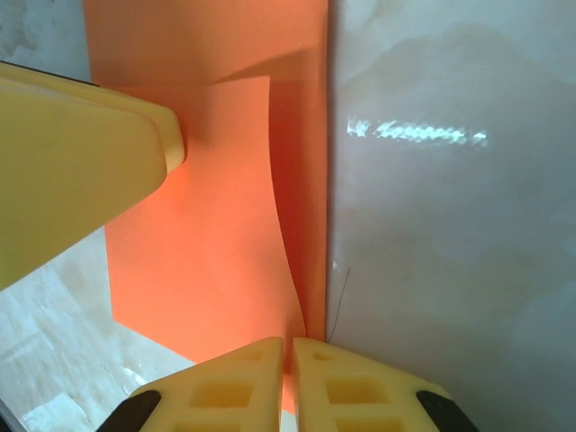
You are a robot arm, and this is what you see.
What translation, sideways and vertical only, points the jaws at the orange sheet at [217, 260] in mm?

left 21 mm and up 18 mm

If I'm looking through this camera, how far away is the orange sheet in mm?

about 101 mm

